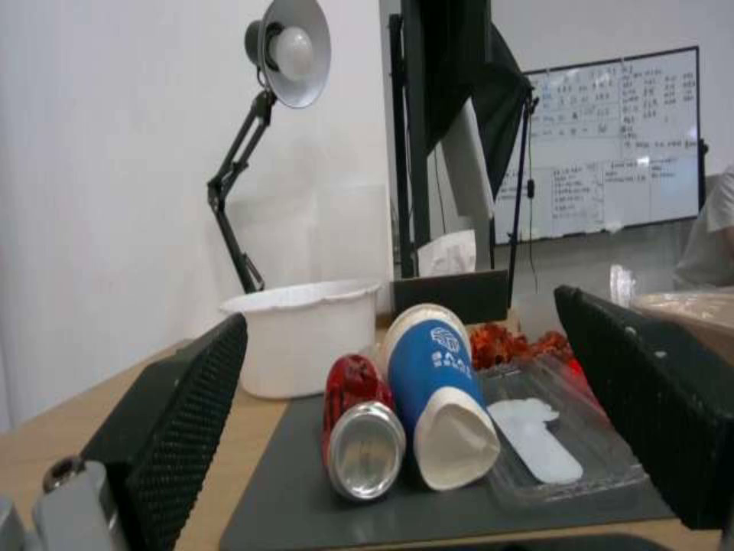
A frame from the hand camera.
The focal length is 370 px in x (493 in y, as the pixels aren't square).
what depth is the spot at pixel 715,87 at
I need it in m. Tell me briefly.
2.511m.
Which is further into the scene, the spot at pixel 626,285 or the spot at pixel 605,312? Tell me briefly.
That's the spot at pixel 626,285.
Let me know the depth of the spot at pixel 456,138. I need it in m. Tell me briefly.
The camera is 1.434m from the spot at pixel 456,138.
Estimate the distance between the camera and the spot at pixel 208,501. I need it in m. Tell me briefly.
The spot at pixel 208,501 sits about 0.294m away.
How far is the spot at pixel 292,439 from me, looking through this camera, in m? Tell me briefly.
Its depth is about 0.367m.
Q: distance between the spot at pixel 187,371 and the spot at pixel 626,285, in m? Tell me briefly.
That's roughly 0.517m.
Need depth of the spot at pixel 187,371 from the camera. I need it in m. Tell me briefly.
Looks like 0.087m.
